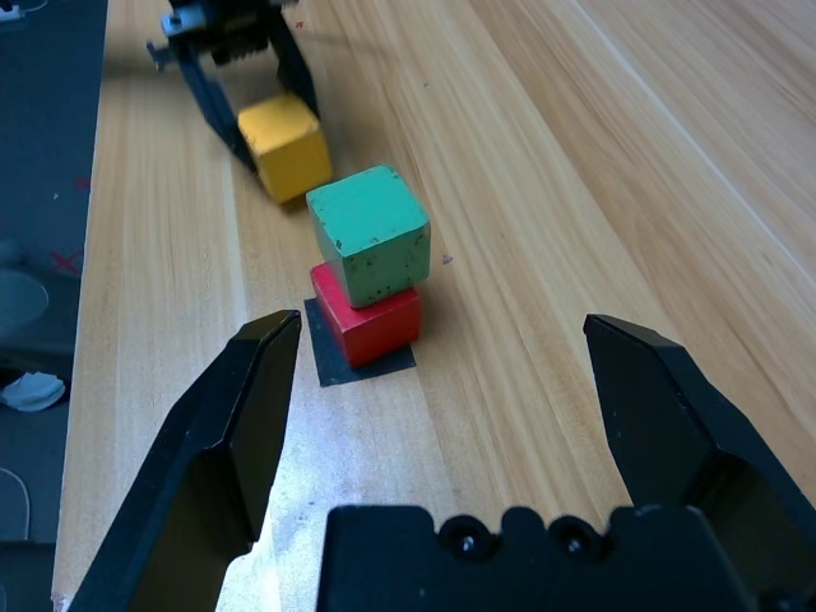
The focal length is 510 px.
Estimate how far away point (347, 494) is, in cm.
22.2
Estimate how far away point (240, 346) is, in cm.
10.3
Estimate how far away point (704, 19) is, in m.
0.423
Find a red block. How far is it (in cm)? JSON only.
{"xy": [370, 332], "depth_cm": 23.6}
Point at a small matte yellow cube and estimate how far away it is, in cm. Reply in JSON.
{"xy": [282, 133], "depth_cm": 28.5}
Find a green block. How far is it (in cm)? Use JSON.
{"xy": [372, 226], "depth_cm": 20.5}
